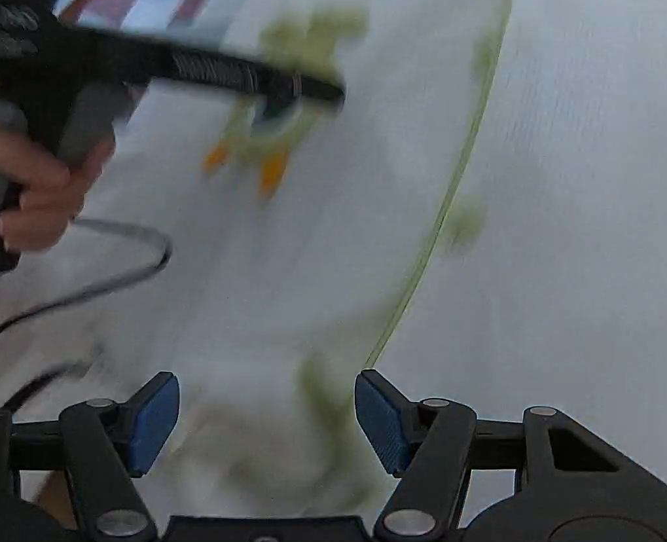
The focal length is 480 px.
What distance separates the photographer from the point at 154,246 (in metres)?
0.31

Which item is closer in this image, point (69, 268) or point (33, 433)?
point (33, 433)

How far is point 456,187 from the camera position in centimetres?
21.1

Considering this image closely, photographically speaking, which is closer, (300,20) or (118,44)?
(118,44)

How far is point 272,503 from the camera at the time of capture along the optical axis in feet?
0.67

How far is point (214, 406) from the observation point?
241 millimetres

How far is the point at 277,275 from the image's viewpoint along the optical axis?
0.820 ft

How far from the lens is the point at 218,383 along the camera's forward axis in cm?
24.4

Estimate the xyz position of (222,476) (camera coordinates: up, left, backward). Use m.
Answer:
(-0.101, 0.052, -0.222)

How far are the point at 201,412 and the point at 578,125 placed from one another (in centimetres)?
22.7

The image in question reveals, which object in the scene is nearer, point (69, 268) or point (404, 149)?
point (404, 149)

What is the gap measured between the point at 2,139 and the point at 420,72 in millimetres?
207

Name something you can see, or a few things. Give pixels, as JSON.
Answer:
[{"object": "black cable", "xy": [74, 300]}]

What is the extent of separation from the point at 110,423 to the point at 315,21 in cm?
29.7

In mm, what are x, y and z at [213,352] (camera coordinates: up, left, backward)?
(-44, 63, -255)

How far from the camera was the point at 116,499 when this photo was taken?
0.190 feet

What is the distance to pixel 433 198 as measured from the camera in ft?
0.71

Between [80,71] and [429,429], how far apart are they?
7.26 inches
